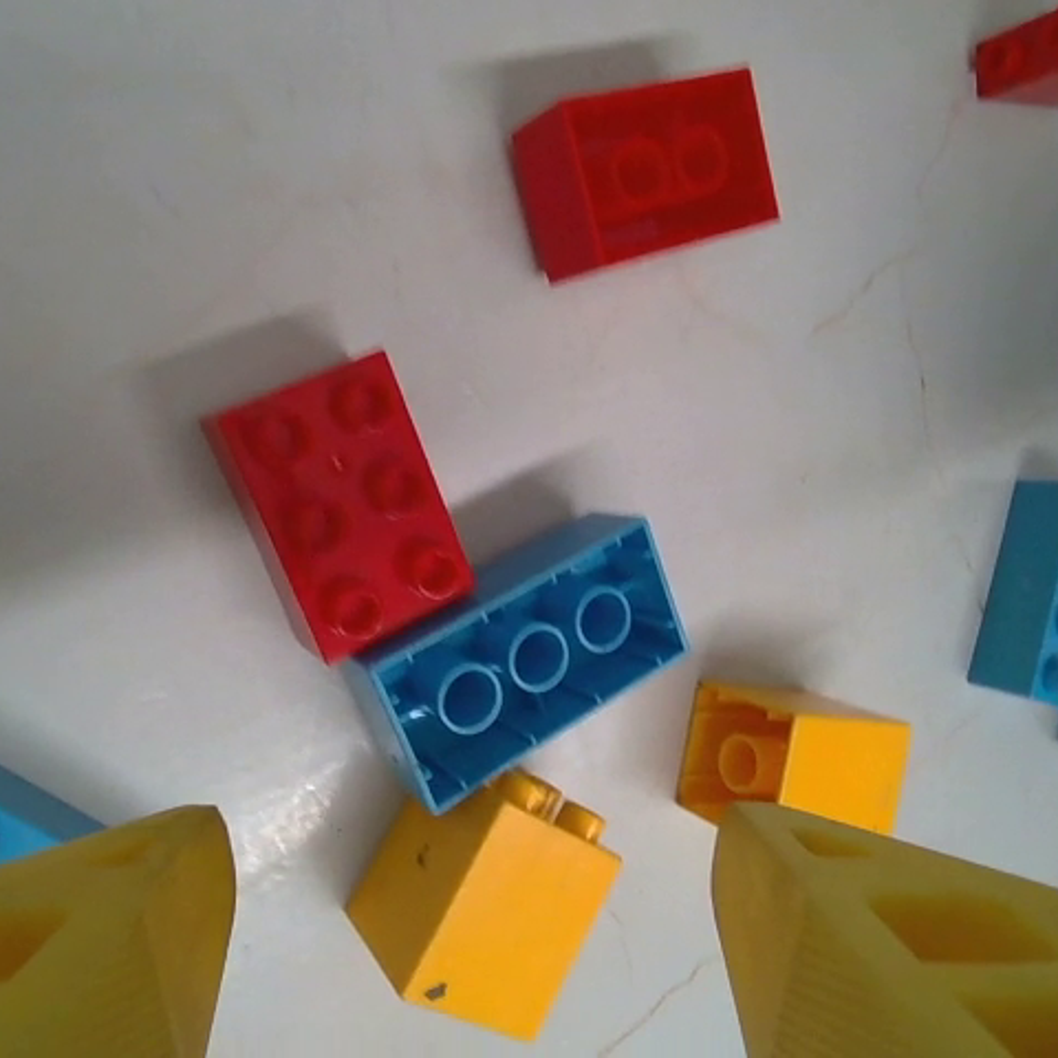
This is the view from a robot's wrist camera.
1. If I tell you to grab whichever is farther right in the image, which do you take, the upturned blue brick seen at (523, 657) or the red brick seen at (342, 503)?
The upturned blue brick.
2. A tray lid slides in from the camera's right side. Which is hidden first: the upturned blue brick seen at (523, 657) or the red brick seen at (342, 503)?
The upturned blue brick.
